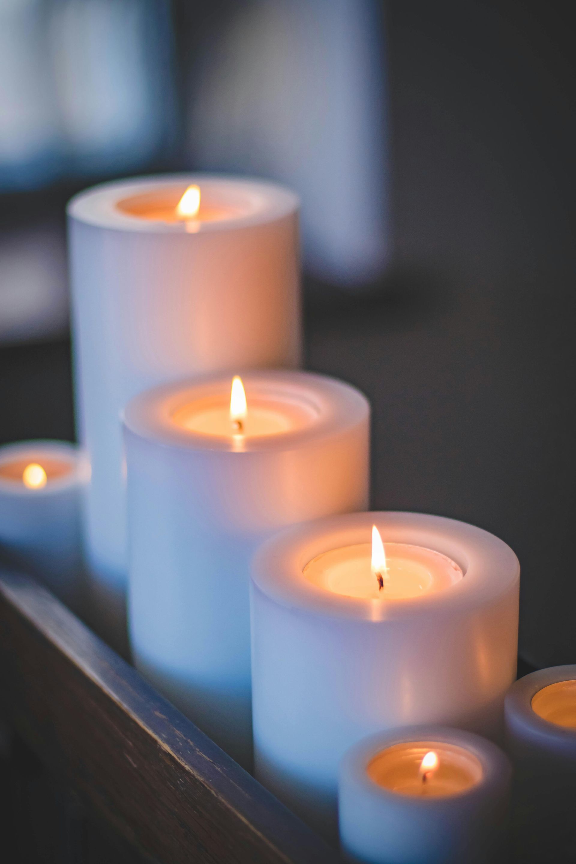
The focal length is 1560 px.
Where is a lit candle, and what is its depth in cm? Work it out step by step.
Position in the image: (168, 317)
Edge pixels: (99, 628), (220, 179)
Span in pixels = sqrt((220 - 99)^2 + (628 - 179)^2) = 465 px
Actual span ≈ 19.5 cm
Depth = focal length * actual span / span in pixels = 1560 * 19.5 / 465 = 65.4 cm
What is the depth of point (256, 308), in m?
0.653
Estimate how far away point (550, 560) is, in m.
0.751
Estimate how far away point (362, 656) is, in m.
0.497
